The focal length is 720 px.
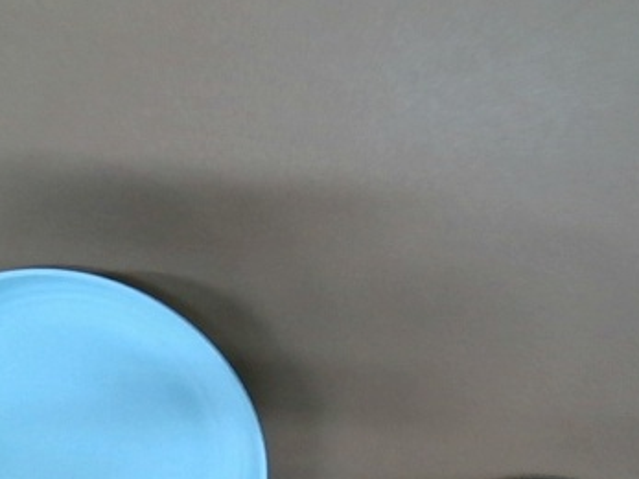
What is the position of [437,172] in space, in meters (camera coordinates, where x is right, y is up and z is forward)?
(0.055, 0.030, 0.337)

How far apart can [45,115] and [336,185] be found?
14.1 cm

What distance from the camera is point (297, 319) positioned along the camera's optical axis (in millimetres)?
348

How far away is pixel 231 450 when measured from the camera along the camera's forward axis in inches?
13.81

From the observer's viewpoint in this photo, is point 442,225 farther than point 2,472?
No

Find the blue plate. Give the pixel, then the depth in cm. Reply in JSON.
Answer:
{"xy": [65, 448], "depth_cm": 36.0}

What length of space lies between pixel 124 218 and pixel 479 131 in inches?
6.78

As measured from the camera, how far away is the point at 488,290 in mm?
342

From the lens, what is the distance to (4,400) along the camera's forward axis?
358 mm

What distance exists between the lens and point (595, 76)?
32.8 cm

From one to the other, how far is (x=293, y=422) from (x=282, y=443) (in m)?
0.013

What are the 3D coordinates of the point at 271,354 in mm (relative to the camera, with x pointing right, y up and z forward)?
(-24, -58, 351)

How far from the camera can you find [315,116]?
0.336 meters

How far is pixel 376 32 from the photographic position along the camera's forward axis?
330 mm

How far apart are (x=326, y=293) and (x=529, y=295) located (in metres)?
0.097

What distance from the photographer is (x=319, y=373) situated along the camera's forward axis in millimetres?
351

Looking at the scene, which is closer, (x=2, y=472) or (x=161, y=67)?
(x=161, y=67)
